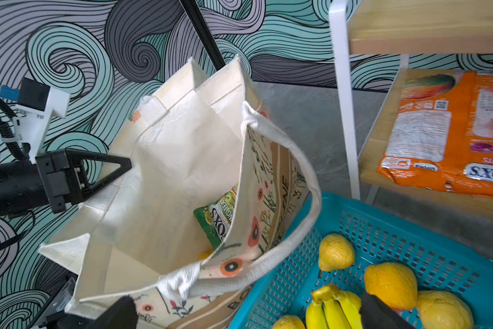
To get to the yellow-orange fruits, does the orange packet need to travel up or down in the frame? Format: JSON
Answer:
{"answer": "down"}
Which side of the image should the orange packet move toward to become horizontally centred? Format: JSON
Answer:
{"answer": "left"}
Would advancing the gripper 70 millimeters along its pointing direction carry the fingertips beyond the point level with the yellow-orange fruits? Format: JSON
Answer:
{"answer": false}
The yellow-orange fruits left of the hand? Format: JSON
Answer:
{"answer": false}
